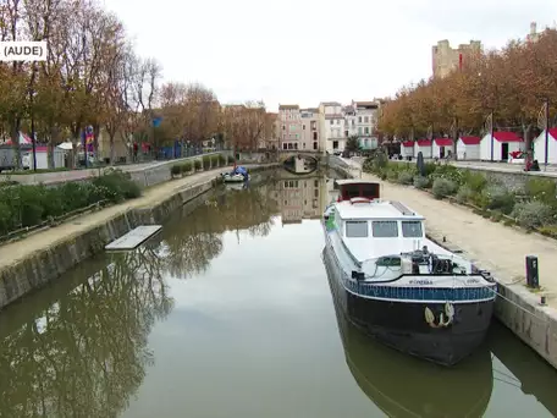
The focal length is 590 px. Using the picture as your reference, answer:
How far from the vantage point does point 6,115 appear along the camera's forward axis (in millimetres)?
32752

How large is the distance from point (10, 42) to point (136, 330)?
67.9 ft

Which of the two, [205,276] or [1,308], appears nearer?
[1,308]

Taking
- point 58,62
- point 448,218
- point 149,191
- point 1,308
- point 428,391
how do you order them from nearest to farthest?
point 428,391 → point 1,308 → point 448,218 → point 58,62 → point 149,191

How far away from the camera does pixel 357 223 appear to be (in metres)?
16.5

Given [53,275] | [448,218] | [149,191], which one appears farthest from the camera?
[149,191]

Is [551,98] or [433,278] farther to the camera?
[551,98]

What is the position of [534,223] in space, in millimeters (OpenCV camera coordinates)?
(8811, 484, 20486)

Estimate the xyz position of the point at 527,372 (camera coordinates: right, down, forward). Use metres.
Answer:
(4.85, 3.18, 11.60)

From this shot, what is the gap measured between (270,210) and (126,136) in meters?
25.4

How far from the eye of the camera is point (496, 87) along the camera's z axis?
159ft

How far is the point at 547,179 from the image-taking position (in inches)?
944

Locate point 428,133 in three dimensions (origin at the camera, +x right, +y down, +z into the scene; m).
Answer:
(19.83, -9.96, 78.69)

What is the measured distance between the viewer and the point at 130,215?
1252 inches

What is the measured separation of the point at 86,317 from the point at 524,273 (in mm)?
11836

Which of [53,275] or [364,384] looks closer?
[364,384]

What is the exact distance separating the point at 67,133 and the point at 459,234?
52036 mm

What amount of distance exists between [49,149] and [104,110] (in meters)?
4.89

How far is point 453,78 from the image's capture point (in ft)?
189

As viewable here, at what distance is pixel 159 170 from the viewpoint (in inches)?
2179

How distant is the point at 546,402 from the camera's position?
10497mm

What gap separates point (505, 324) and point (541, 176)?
13.5 m

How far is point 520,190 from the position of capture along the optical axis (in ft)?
84.8
